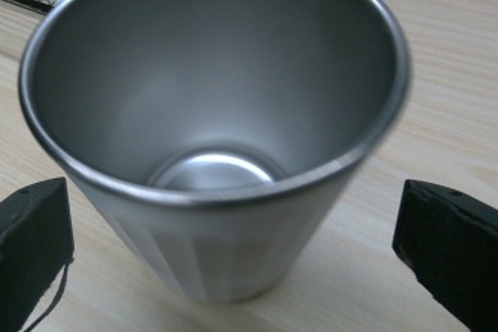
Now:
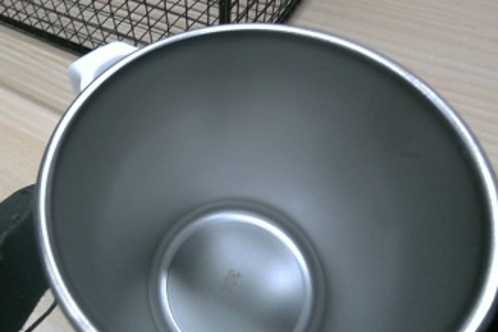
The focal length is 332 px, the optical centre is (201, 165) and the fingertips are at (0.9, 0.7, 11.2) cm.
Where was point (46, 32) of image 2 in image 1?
[41, 3]
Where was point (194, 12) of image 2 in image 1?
out of view
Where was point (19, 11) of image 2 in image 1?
out of view
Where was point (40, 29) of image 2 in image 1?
[35, 1]
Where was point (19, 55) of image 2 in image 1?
[15, 26]
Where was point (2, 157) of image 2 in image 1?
[1, 115]
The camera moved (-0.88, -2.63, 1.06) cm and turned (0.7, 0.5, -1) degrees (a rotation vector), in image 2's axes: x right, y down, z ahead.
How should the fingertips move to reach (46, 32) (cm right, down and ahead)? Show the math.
Match in image 1: (41, 3)
Lens distortion: small
With the camera's turn undone = (41, 3) rotated by (-0.7, -0.5, 1) degrees = (41, 5)
Shift in y = 5 - 32 = -27 px
Pixels from centre = 5 - 165 = -160 px
Depth = (focal length · move down - pixels from centre · move ahead) / shift = (332 · (-2.63) - (-160) · 1.06) / (-27) = (-873.16 - (-169.6)) / (-27) = -703.56 / (-27) = 26.1 cm
Right of the camera ≈ -12.3 cm
Down from the camera ≈ -10.5 cm
From the fingertips = (right, down, depth) - fingertips = (-12.3, -10.5, 26.1) - (0.9, 0.7, 11.2) = (-13.2, -11.2, 14.9) cm
Would the fingertips close on that exact spot? no
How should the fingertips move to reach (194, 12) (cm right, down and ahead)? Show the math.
Match in image 1: out of view, so can't triangulate
Estimated depth ≈ 26.5 cm
Right of the camera = (x - centre x) · depth / focal length = (194 - 201) · 26.5 / 332 = -0.6 cm
Down from the camera = (y - centre y) · depth / focal length = (12 - 165) · 26.5 / 332 = -12.2 cm
From the fingertips = (right, down, depth) - fingertips = (-0.6, -12.2, 26.5) - (0.9, 0.7, 11.2) = (-1.5, -12.9, 15.3) cm
Would the fingertips close on that exact spot? no
